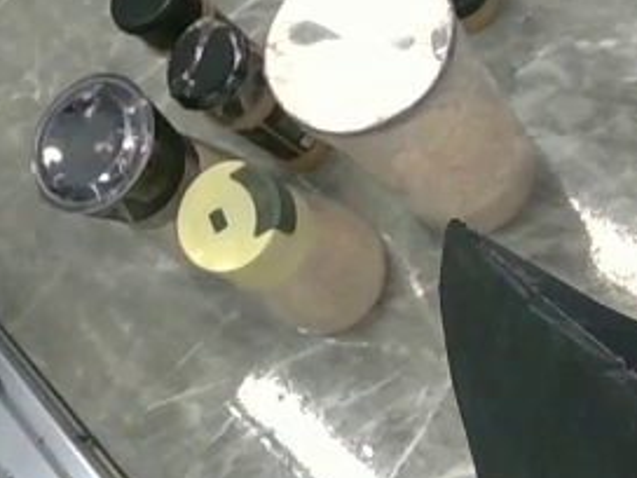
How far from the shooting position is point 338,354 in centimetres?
45.3

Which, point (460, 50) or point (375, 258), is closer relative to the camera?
point (460, 50)

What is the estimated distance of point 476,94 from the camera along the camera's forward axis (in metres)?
0.330

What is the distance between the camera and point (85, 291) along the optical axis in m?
0.521

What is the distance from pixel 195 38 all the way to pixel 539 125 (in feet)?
0.544

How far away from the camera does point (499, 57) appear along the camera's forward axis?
457mm

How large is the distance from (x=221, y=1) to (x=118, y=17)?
122 mm

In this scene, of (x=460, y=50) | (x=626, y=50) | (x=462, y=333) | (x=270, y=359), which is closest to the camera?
(x=462, y=333)

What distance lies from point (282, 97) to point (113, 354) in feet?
0.781

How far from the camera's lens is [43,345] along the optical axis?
1.716 ft

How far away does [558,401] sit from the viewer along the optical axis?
10.4 cm

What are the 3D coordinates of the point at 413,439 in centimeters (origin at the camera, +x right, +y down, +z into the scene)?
(4.1, 8.8, 42.9)

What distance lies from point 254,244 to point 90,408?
19.2 cm

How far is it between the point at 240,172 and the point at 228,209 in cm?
1.6

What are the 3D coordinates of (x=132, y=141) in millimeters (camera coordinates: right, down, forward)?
(-76, -39, 368)

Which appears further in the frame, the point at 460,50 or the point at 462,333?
the point at 460,50

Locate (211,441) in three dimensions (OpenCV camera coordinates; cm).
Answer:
(-5.4, 10.0, 46.7)

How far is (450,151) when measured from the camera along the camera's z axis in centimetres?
34.2

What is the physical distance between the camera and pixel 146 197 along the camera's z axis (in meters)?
0.375

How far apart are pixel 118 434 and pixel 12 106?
230 millimetres

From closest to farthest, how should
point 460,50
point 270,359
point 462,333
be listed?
point 462,333
point 460,50
point 270,359

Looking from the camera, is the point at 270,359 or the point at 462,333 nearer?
the point at 462,333

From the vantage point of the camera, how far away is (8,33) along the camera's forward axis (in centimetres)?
60.2
